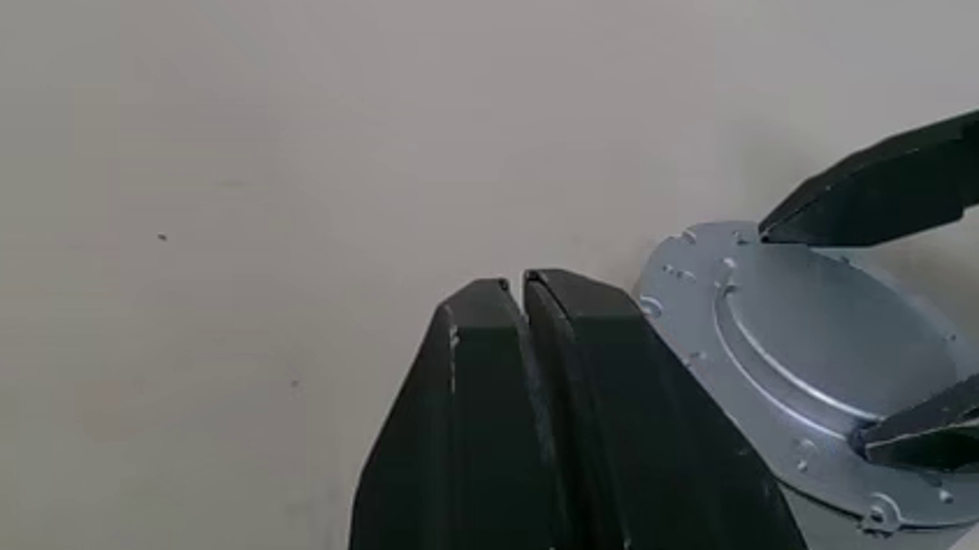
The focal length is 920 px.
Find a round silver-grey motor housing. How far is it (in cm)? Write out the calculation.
Position in the image: (801, 339)
Opposite edges: (737, 224), (953, 542)
Size in pixels = √((953 − 737)² + (542 − 224)²) = 384 px
Real size ≈ 8.6 cm
Depth = focal length × real size ÷ size in pixels = 920 × 8.6 ÷ 384 = 20.6 cm
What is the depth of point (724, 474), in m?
0.066
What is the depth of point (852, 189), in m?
0.229
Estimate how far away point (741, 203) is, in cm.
29.0
